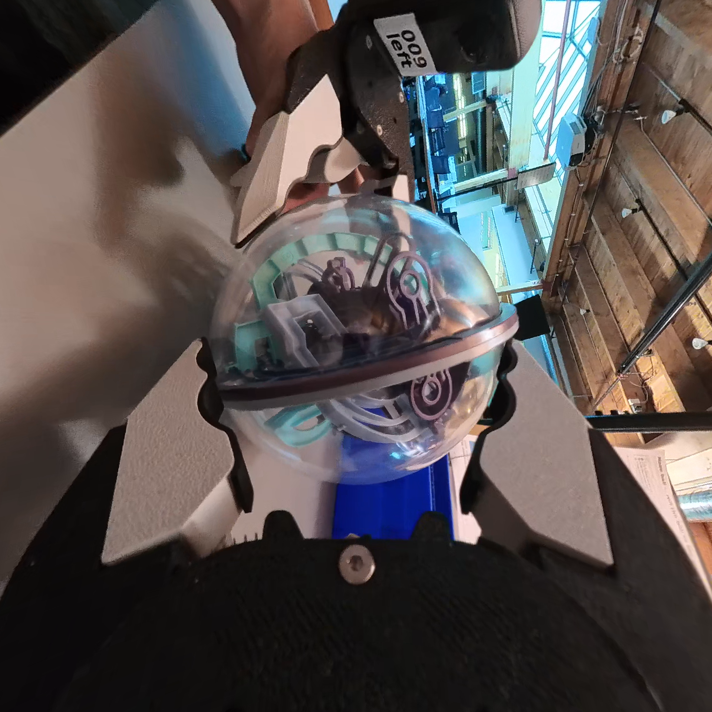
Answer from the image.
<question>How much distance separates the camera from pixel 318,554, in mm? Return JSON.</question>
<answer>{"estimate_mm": 51}</answer>
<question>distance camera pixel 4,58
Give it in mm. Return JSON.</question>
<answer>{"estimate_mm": 159}</answer>
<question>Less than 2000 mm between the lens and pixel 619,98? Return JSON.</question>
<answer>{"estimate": false}</answer>
